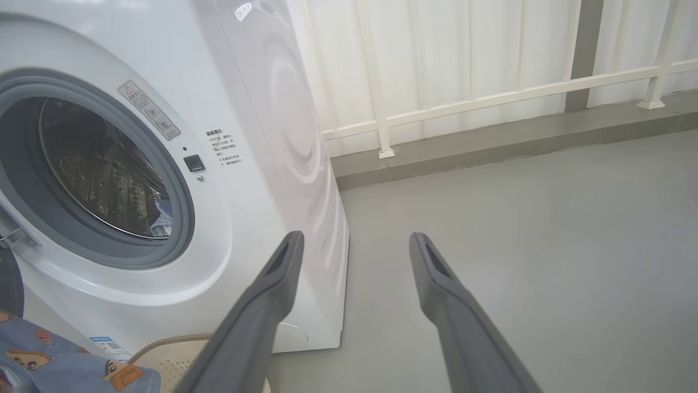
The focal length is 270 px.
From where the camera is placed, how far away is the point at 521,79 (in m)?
1.12

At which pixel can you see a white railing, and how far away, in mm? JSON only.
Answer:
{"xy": [518, 98], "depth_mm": 1160}

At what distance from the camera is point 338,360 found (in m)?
0.58

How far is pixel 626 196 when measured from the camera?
2.560 feet

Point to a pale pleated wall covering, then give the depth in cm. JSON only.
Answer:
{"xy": [463, 43], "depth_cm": 107.8}

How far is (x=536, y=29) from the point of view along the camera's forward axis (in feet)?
3.38

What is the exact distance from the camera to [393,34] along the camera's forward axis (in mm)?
1077

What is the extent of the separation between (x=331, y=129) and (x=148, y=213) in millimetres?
902

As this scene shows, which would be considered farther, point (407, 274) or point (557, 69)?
point (557, 69)

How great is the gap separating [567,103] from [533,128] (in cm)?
25.7

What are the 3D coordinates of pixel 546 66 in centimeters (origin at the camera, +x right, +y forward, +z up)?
(83.3, 109.8, 63.0)

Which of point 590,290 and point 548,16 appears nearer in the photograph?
point 590,290

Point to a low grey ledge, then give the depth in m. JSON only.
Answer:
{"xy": [491, 144], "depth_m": 1.142}

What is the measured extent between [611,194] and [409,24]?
934 mm

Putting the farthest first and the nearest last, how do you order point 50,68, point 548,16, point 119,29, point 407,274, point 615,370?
point 548,16
point 407,274
point 615,370
point 50,68
point 119,29

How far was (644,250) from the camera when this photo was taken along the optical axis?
2.021 feet

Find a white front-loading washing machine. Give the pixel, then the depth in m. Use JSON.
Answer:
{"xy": [272, 164], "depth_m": 0.389}

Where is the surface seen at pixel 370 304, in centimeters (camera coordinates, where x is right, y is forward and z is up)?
(5.7, 68.4, -22.4)

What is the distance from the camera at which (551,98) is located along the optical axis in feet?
4.03

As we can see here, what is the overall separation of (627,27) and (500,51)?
47.2 centimetres

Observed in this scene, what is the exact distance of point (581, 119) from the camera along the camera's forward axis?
3.752ft
